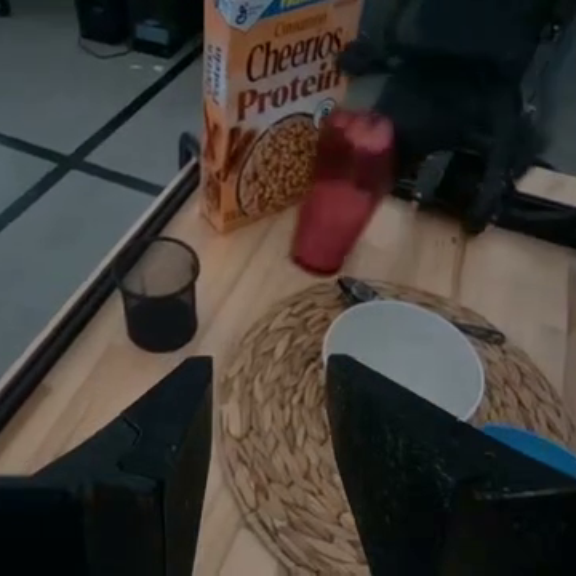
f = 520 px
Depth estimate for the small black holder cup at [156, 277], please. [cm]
60.6 cm

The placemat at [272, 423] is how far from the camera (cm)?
52.4 cm

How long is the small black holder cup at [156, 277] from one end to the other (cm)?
12.9 cm

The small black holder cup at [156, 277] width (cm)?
7.4 cm

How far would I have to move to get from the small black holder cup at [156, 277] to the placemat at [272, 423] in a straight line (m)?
0.215 m

